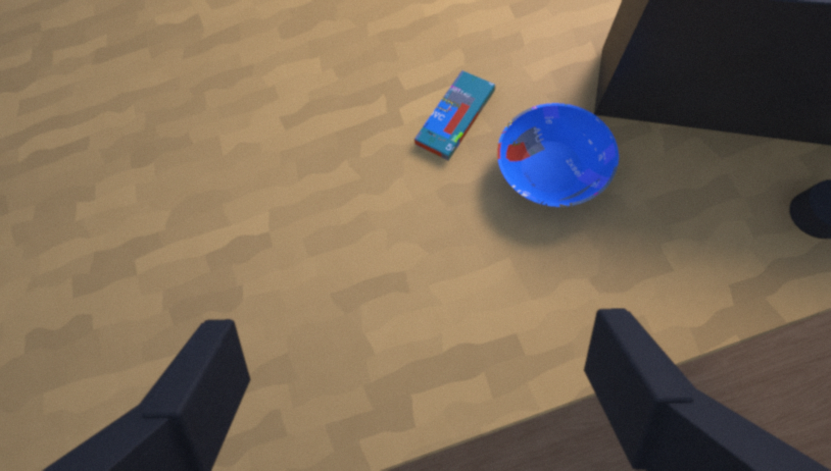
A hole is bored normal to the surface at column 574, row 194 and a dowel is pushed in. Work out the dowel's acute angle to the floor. 45 degrees
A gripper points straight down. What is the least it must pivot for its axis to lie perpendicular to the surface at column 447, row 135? 0 degrees
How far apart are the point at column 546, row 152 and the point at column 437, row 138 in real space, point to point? 10 cm
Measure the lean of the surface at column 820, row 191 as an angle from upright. 90 degrees
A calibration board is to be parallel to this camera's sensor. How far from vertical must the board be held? 70 degrees
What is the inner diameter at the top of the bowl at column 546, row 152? 9 cm
